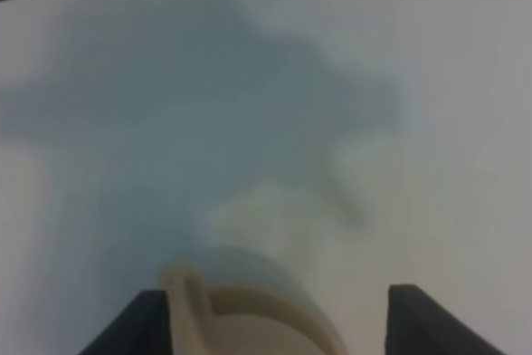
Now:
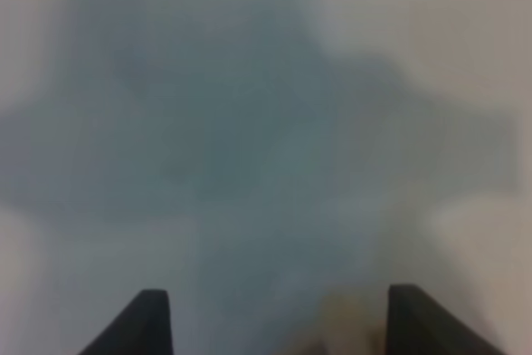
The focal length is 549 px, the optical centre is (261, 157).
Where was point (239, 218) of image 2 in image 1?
[124, 219]
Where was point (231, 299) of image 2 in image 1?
[122, 276]
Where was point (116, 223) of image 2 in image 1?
[37, 231]
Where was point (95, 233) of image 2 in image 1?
[22, 239]
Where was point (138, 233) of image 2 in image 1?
[53, 236]
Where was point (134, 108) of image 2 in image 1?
[45, 149]
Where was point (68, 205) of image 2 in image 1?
[2, 222]
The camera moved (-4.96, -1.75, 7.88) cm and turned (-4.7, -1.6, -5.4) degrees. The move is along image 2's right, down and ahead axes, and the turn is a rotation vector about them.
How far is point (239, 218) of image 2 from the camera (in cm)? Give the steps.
Same point in image 1: (124, 219)
Lens distortion: small
With the camera's turn undone = (124, 219) rotated by (4.7, 1.6, 5.4) degrees = (138, 161)
Disparity in x = 138 - 239 = -101 px
Pixels from centre = 138 - 261 = -123 px
Depth = (focal length * move right - pixels from centre * move ahead) / disparity = (549 * (-4.96) - (-123) * 7.88) / (-101) = (-2723.04 - (-969.24)) / (-101) = -1753.8 / (-101) = 17.4 cm
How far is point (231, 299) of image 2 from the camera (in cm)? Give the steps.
Same point in image 1: (122, 276)
Lens distortion: small
With the camera's turn undone = (122, 276) rotated by (4.7, 1.6, 5.4) degrees = (132, 216)
Disparity in x = 132 - 231 = -99 px
Pixels from centre = 132 - 261 = -129 px
Depth = (focal length * move right - pixels from centre * move ahead) / disparity = (549 * (-4.96) - (-129) * 7.88) / (-99) = (-2723.04 - (-1016.52)) / (-99) = -1706.52 / (-99) = 17.2 cm
